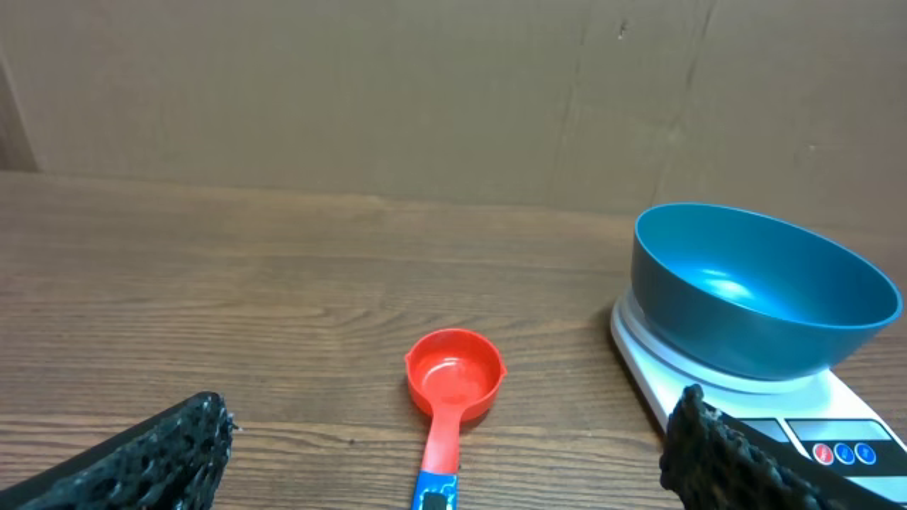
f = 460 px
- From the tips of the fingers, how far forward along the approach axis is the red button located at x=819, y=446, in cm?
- Approximately 13.4 centimeters.
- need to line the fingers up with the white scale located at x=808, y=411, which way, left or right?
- Right.
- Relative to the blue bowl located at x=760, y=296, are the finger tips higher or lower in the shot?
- Lower.
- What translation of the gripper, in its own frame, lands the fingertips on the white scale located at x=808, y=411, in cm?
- Right: 23.9 centimeters / down: 15.7 centimeters / forward: 15.9 centimeters.
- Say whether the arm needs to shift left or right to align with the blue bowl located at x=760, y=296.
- Right.
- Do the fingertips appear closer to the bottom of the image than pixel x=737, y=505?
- No.
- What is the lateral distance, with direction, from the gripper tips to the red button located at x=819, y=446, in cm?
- Right: 23.0 centimeters.
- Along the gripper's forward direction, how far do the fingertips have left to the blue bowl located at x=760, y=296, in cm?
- Approximately 26.2 centimeters.
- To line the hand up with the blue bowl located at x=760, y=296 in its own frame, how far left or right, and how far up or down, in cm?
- Right: 25.9 centimeters / down: 12.9 centimeters.
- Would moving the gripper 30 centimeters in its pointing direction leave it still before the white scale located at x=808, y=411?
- No.
